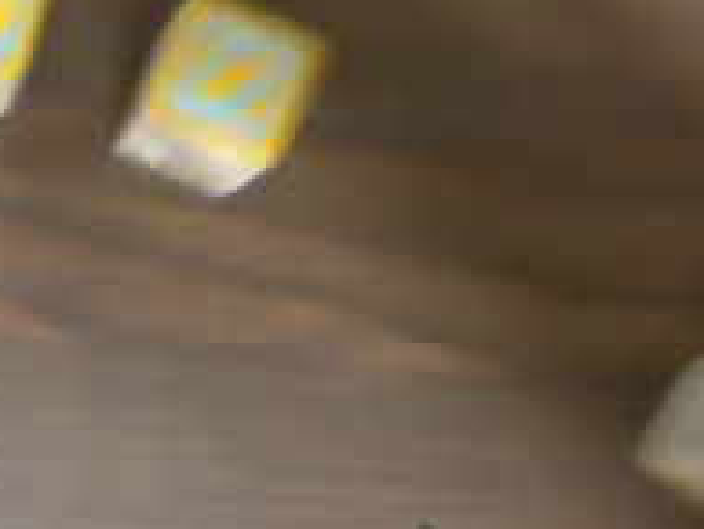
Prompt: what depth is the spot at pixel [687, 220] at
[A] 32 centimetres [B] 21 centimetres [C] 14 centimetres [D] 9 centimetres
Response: [A] 32 centimetres

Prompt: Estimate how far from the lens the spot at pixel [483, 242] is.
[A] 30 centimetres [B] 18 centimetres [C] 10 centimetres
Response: [A] 30 centimetres

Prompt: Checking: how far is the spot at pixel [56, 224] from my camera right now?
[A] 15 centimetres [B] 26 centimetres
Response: [B] 26 centimetres

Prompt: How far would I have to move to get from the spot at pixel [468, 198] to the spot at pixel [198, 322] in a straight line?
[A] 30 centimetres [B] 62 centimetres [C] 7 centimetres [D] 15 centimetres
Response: [C] 7 centimetres

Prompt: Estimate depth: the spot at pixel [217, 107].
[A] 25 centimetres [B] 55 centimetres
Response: [A] 25 centimetres

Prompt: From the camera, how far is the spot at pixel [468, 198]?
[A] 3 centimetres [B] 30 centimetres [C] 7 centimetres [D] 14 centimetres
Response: [B] 30 centimetres

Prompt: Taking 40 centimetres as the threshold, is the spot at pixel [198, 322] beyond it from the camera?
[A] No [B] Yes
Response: [A] No

